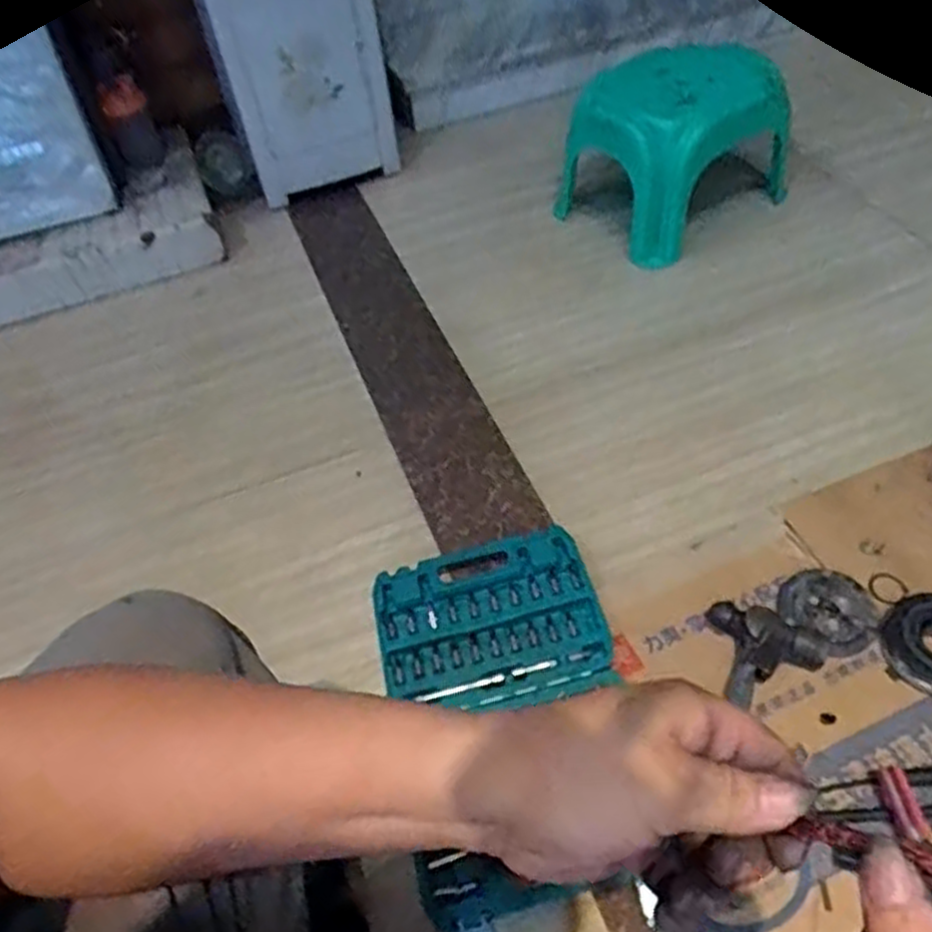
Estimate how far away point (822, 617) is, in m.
0.85
